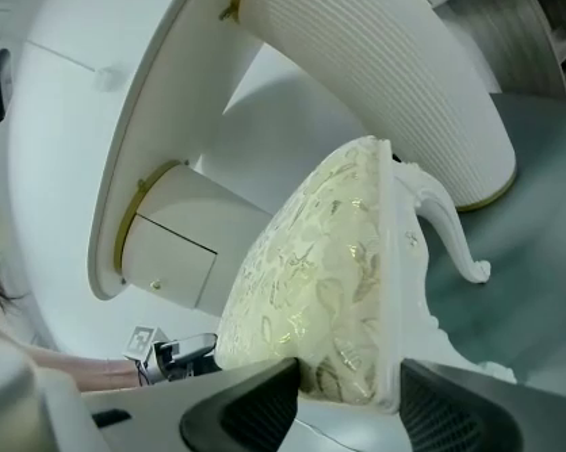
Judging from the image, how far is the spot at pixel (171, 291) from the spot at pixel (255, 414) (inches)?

15.6 in.

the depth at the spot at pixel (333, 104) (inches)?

23.0 in.

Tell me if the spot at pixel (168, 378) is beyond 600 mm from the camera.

No.

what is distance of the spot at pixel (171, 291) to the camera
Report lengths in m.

0.392 m.

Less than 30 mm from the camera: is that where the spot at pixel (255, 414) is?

No.

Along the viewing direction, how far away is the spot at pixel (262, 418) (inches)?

2.5 in.

